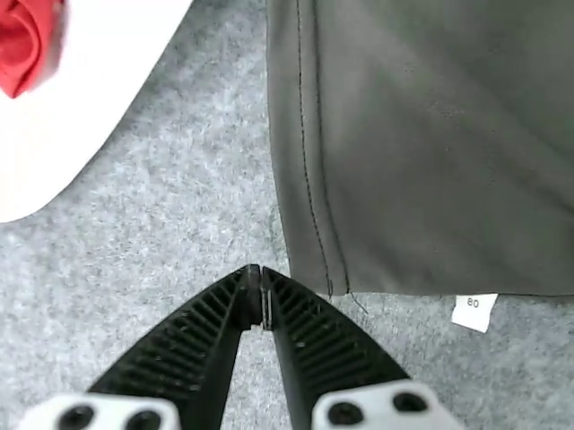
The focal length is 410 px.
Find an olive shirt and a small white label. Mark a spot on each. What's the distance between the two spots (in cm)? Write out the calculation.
Olive shirt: at (430, 134), depth ≈ 15.3 cm
Small white label: at (473, 310), depth ≈ 16.6 cm
Gap across the image ≈ 7.2 cm
Depth gap = 16.6 − 15.3 = 1.3 cm
Total distance = √(gap across the image² + depth gap²) = √(7.2² + 1.3²) = 7.3 cm
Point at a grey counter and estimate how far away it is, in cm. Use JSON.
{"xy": [135, 252], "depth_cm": 16.4}
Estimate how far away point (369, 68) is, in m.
0.15
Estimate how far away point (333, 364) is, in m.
0.09
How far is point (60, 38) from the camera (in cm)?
14.2
